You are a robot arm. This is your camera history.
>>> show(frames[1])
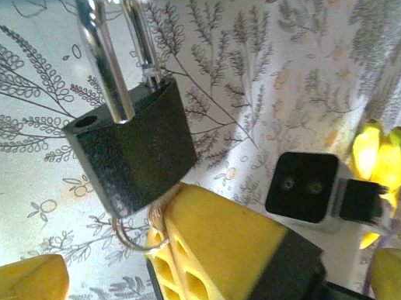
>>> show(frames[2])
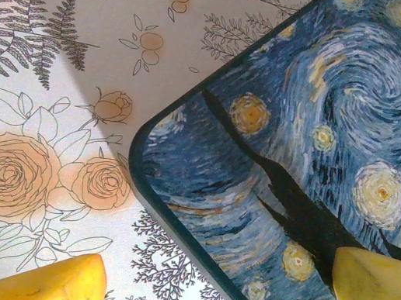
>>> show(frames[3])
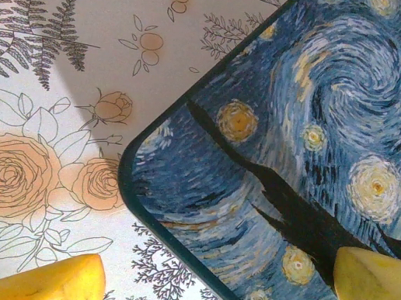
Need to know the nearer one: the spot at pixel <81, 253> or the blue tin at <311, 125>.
the blue tin at <311, 125>

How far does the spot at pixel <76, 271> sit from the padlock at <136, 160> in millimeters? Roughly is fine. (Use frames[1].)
96 mm

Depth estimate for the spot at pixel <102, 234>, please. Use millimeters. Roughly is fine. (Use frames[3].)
147 mm

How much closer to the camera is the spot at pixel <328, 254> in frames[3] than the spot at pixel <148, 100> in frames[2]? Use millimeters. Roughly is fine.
74 mm

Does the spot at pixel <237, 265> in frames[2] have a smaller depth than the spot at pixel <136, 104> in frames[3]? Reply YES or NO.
YES

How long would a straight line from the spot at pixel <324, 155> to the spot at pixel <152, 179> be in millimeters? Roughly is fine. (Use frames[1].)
125 mm

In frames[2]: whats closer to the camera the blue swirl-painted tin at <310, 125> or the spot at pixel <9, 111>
the blue swirl-painted tin at <310, 125>

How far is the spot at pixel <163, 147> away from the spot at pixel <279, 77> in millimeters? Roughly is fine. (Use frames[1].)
128 mm

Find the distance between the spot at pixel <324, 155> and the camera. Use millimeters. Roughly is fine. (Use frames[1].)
172 mm

